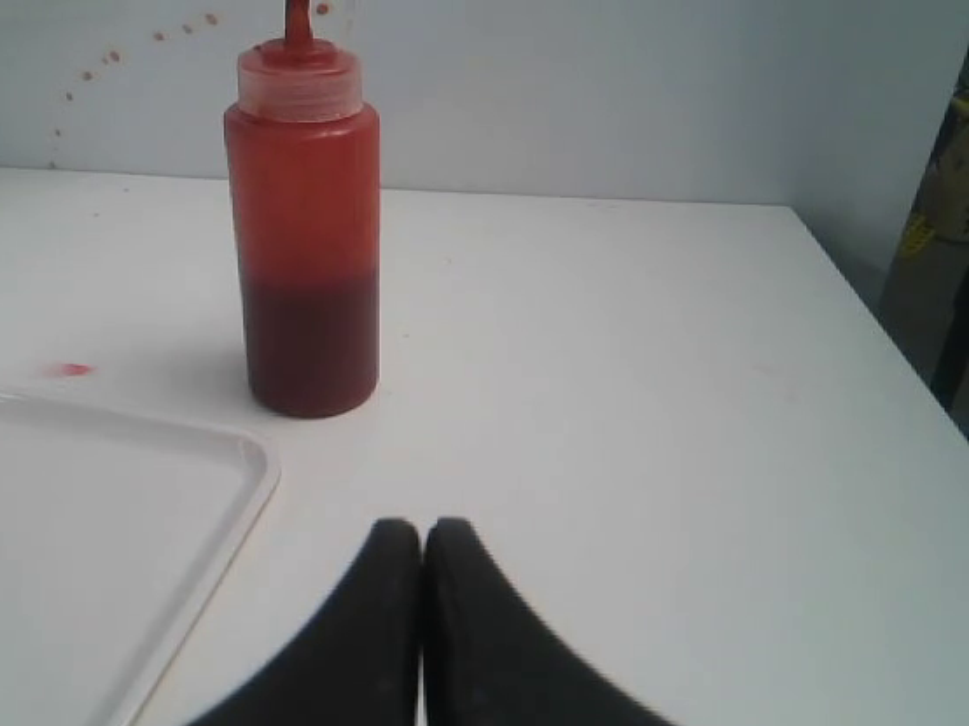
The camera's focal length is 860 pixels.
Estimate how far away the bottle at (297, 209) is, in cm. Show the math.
Physical size ≈ 6.8 cm
Edge pixels: (233, 209), (378, 209)
Size in the image = 378 - 233 = 145 px
Depth = focal length × physical size / size in the image = 860 × 6.8 / 145 = 40.3 cm
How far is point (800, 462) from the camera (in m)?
0.433
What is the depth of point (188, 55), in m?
0.670
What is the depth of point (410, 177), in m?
0.716
